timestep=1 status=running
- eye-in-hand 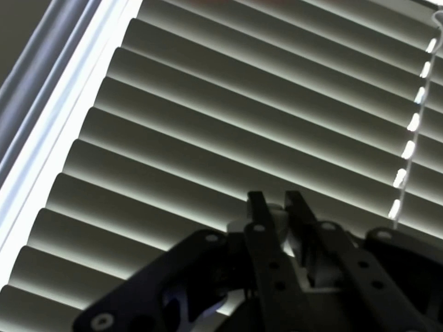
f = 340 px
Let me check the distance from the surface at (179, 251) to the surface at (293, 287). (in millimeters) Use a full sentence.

The segment joining the surface at (179, 251) and the surface at (293, 287) has a length of 41 mm.

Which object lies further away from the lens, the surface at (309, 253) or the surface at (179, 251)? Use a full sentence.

In terms of distance to the camera, between the surface at (309, 253) and the surface at (179, 251) the larger belongs to the surface at (309, 253).

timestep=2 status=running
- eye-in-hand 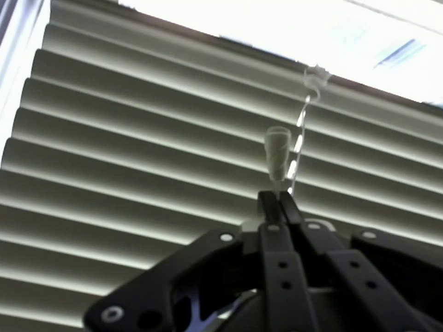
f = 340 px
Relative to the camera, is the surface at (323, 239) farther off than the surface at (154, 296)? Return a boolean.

true

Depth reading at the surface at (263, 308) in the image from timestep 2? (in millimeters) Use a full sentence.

Along the camera's viewing axis, the surface at (263, 308) in the image from timestep 2 is 83 mm out.

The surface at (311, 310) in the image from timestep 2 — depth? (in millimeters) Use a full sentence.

The distance between the camera and the surface at (311, 310) in the image from timestep 2 comes out to 78 mm.

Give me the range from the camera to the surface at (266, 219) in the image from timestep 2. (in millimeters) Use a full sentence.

The distance between the camera and the surface at (266, 219) in the image from timestep 2 comes out to 139 mm.

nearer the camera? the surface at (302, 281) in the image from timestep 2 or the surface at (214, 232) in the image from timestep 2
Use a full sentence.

Of the surface at (302, 281) in the image from timestep 2 and the surface at (214, 232) in the image from timestep 2, the camera is closer to the surface at (302, 281) in the image from timestep 2.

